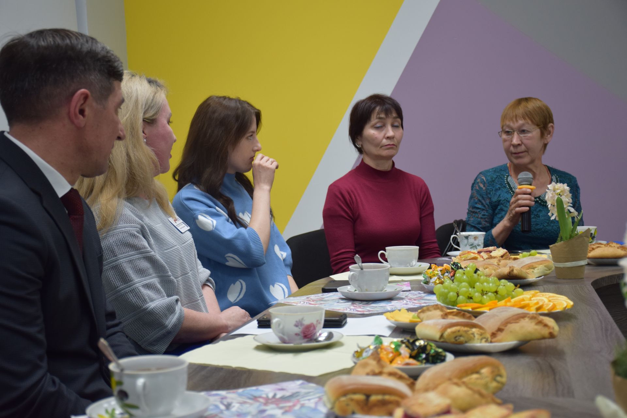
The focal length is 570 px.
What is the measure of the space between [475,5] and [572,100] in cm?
87

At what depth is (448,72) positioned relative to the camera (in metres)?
3.75

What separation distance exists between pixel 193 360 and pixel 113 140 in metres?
0.52

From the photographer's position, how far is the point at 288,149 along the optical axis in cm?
394

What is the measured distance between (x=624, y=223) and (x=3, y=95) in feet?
11.6

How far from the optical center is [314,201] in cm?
391

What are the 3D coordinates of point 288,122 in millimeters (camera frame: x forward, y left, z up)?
(3932, 174, 594)

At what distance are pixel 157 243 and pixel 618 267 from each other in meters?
1.43

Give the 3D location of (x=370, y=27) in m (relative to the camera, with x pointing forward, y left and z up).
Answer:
(3.79, -0.38, 1.20)

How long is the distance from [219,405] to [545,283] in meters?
1.11

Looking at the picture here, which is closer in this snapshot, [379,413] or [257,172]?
[379,413]

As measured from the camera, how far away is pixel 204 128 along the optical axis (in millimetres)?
2186

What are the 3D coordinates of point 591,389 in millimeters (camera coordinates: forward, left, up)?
(689, -336, -217)

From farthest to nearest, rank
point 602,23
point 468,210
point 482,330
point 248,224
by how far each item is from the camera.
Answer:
point 602,23 → point 468,210 → point 248,224 → point 482,330

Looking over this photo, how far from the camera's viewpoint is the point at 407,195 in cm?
271

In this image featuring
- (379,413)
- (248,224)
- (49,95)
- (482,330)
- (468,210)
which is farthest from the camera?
(468,210)

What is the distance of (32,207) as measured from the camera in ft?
3.21

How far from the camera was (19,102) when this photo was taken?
41.4 inches

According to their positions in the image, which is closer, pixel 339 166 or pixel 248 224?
pixel 248 224

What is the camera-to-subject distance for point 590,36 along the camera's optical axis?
142 inches

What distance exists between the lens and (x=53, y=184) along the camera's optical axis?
1079mm

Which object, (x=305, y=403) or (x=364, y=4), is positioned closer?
(x=305, y=403)

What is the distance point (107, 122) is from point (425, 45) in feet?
9.84
